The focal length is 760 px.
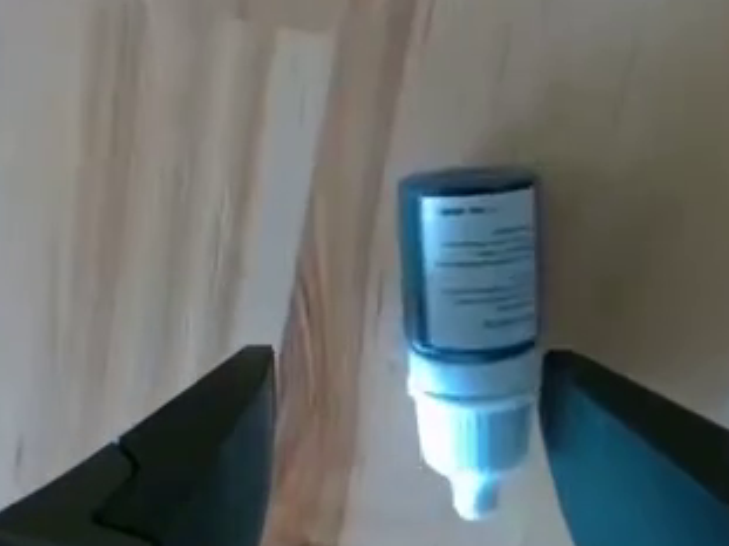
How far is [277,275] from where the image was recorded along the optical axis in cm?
12.6

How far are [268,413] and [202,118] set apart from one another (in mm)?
51

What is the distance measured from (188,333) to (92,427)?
0.028 m

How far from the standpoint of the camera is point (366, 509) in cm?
13.1

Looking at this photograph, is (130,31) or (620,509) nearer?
(620,509)

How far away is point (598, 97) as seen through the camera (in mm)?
111

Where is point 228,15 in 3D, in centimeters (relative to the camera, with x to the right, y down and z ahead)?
(-2.2, -4.1, 11.9)

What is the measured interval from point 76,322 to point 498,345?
0.250 ft

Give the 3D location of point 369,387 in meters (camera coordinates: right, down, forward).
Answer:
(0.001, 0.019, 0.127)

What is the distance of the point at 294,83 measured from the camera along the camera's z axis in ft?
0.391

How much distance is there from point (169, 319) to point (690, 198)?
0.282 ft

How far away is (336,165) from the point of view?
0.120 meters

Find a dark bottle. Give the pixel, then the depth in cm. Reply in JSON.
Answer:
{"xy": [469, 287], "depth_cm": 10.6}

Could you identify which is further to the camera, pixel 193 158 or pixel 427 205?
pixel 193 158

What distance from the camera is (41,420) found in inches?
5.57

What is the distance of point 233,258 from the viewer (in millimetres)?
127

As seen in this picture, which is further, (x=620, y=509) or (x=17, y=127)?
(x=17, y=127)

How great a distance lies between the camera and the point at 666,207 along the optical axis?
0.112 meters
